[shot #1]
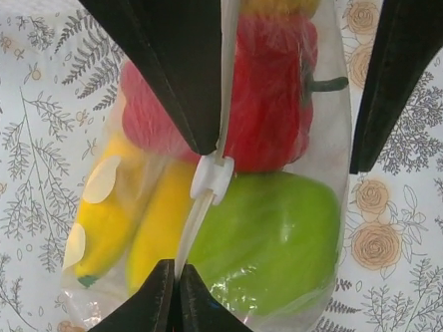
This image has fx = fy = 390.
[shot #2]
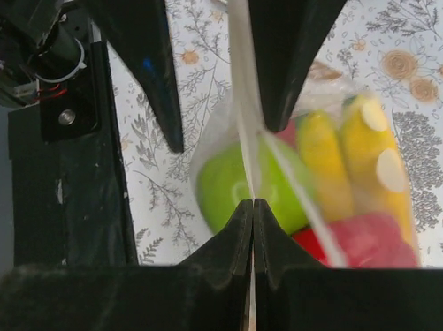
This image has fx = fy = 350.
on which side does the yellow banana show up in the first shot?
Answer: left
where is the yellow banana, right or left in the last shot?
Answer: right
